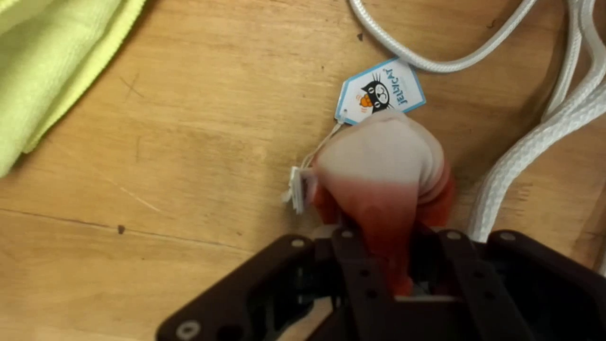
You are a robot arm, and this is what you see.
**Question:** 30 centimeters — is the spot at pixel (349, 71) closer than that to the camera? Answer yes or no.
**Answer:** Yes

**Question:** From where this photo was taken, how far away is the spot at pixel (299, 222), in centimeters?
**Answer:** 22.3 centimeters

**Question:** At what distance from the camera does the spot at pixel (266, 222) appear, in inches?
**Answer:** 8.9 inches

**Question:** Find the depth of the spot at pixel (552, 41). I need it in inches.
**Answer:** 7.9 inches

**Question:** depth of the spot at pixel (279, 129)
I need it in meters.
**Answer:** 0.216 meters

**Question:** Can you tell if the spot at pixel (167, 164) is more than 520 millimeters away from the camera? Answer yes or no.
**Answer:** No

